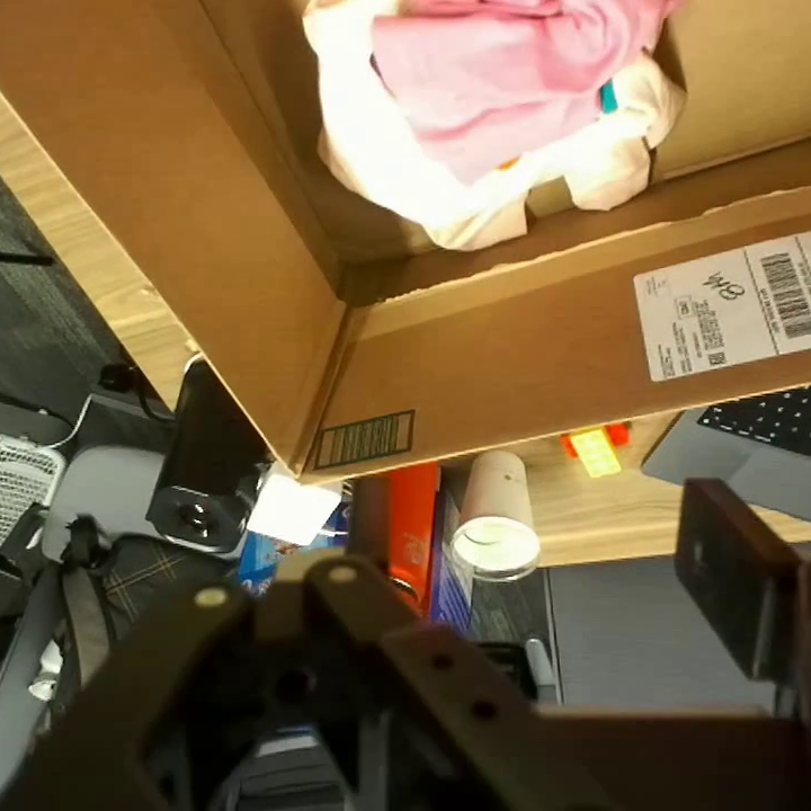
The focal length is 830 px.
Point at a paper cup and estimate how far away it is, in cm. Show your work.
Pixel: (497, 542)
Edge pixels: (486, 579), (520, 460)
Apparent size = sqrt((520 - 486)**2 + (579 - 460)**2) = 124 px
Actual size ~ 14.1 cm
Depth = focal length * actual size / apparent size = 830 * 14.1 / 124 = 94.4 cm
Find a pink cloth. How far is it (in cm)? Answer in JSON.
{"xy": [497, 65], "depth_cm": 53.9}
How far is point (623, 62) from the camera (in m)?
0.526
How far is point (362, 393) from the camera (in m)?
0.622
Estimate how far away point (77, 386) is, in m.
2.086
